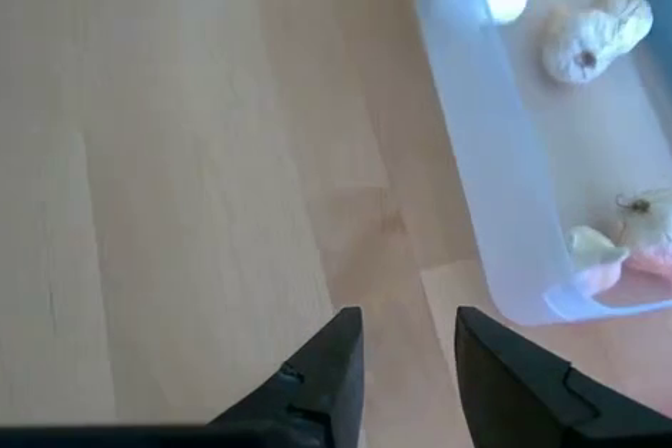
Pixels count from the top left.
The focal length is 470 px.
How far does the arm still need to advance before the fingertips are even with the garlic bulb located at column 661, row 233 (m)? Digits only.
0.134
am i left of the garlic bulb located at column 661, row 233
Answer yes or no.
yes
